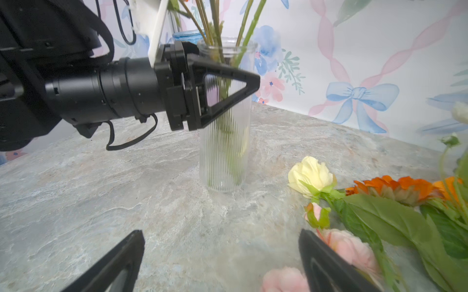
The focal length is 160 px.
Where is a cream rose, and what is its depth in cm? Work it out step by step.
Position in the image: (307, 171)
Edges: (293, 188), (325, 165)
Apparent span = sqrt((325 - 293)^2 + (188 - 165)^2) = 39 px
Physical span: about 6.7 cm
Distance = focal length * physical span / apparent span = 160 * 6.7 / 39 = 27.5 cm
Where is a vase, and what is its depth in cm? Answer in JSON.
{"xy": [225, 137], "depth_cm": 24.5}
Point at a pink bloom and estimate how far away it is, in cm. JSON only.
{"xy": [286, 280], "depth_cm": 17.3}
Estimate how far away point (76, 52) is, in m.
0.144
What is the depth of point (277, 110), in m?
0.541
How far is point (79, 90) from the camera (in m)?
0.155
